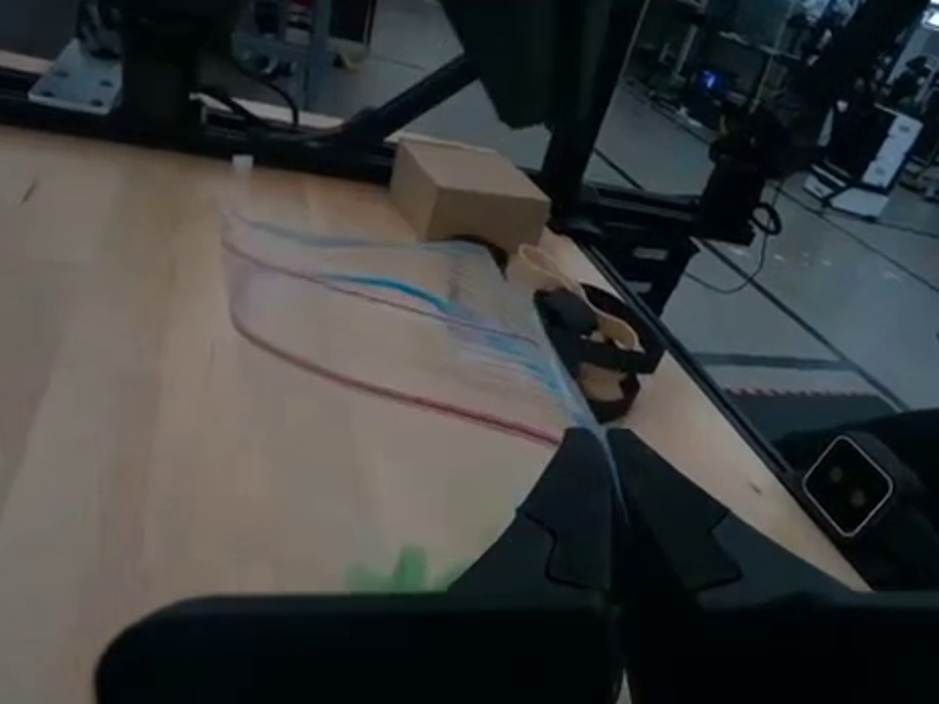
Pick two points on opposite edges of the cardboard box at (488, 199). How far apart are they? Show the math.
Actual size ≈ 14.1 cm
Endpoints: (390, 186), (549, 208)
Size in the image = √((549 - 390)² + (208 - 186)²) = 161 px
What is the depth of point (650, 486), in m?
0.084
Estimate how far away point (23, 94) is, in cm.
48.5
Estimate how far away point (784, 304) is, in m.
2.866
